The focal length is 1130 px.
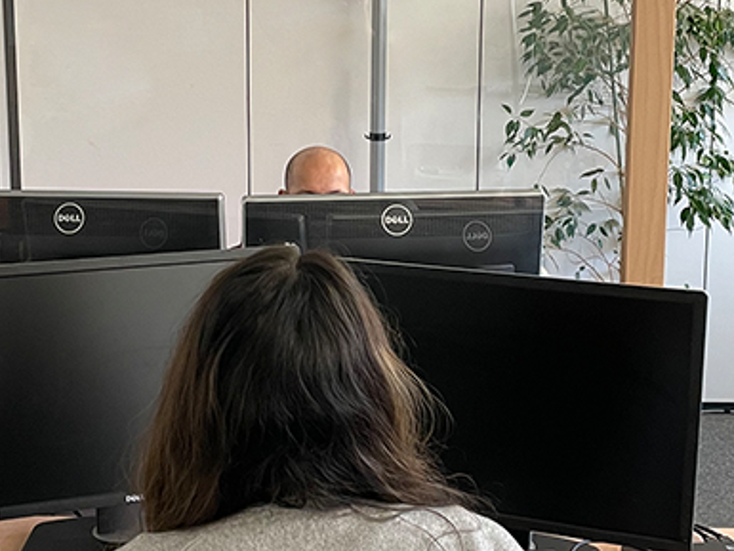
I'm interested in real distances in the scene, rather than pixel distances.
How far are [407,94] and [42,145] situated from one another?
102cm

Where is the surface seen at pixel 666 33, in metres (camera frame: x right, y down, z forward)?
(0.49, -0.40, 1.86)

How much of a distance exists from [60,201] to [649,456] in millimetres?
1022

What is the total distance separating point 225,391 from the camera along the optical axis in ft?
3.34

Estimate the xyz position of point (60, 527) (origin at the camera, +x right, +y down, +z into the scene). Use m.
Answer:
(-0.47, 0.38, 1.72)

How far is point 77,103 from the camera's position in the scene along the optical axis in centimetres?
310

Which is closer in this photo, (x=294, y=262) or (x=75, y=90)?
(x=294, y=262)

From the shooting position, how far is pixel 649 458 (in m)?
1.40

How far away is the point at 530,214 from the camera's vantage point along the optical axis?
1.85 m

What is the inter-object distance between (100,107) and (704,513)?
2238mm

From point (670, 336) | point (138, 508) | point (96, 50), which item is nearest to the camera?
point (670, 336)

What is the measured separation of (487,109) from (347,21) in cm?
46

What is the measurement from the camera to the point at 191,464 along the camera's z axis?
1030mm

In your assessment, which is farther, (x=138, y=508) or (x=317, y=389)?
(x=138, y=508)

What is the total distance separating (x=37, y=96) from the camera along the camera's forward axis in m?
3.09

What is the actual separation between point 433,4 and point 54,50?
1046 millimetres

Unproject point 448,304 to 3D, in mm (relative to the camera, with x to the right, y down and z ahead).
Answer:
(107, 37, 1480)

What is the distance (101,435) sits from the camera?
154cm

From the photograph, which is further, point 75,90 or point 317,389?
point 75,90

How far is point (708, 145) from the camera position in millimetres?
4352

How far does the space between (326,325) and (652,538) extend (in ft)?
2.00

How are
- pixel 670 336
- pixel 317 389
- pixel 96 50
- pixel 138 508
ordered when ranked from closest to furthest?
pixel 317 389 < pixel 670 336 < pixel 138 508 < pixel 96 50

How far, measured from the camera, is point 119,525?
1673 millimetres
